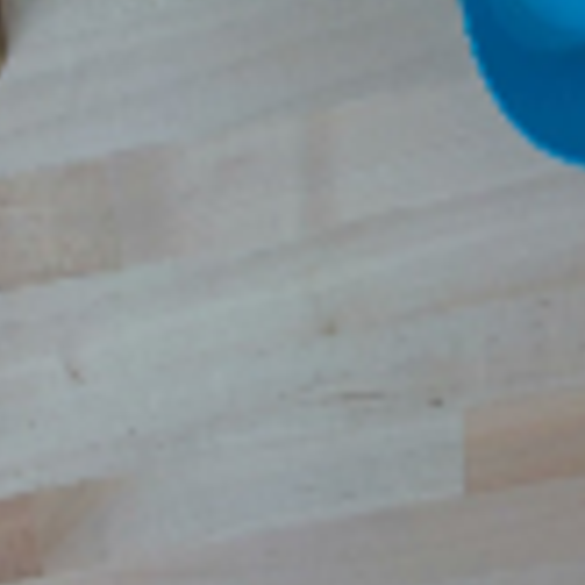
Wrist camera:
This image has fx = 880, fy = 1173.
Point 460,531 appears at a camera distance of 44.8 centimeters.
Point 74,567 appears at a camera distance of 44.8 centimeters.
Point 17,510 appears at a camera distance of 43.7 centimeters.
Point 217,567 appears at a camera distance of 45.1 centimeters.
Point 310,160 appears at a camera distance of 38.6 centimeters.
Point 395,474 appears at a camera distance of 43.6 centimeters.
